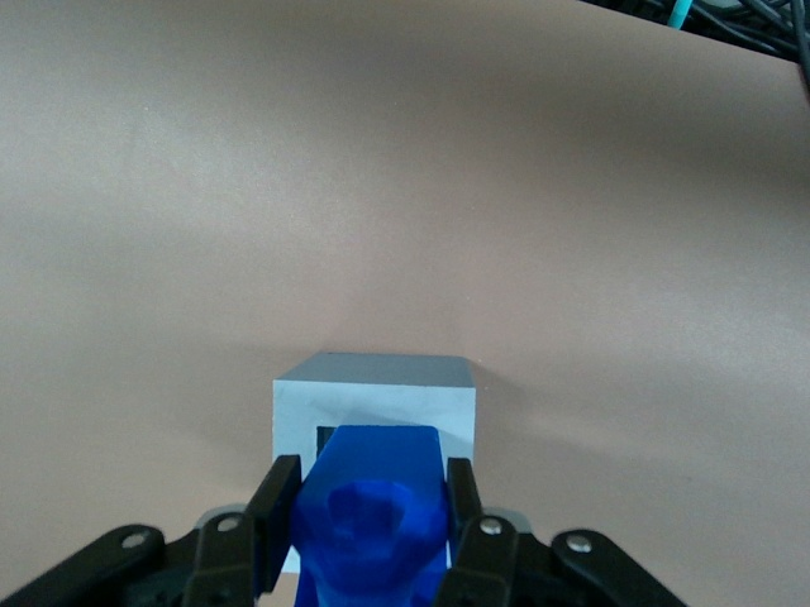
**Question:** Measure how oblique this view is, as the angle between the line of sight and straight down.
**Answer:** 5 degrees.

